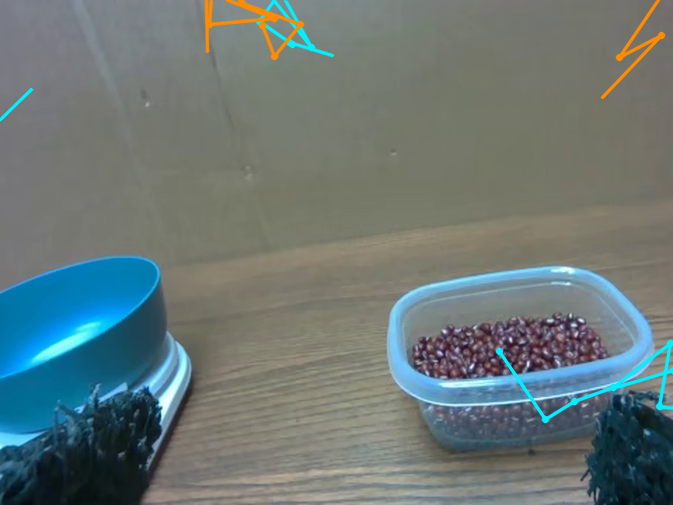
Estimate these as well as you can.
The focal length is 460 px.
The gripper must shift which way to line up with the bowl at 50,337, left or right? Left
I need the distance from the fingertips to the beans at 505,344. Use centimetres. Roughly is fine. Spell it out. Twenty-five centimetres
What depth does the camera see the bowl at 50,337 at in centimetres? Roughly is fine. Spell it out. Forty-one centimetres
